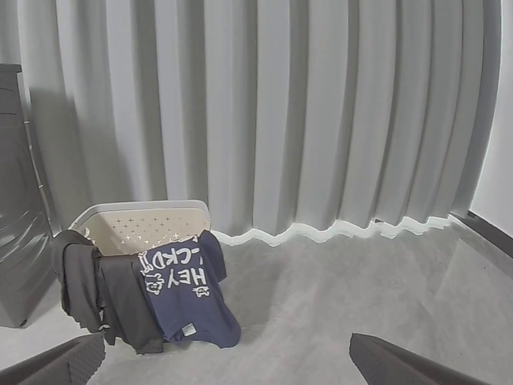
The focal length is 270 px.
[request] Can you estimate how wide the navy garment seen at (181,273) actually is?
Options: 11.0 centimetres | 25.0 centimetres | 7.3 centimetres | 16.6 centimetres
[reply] 16.6 centimetres
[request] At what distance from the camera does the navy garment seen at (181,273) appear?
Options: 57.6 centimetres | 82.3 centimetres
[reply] 57.6 centimetres
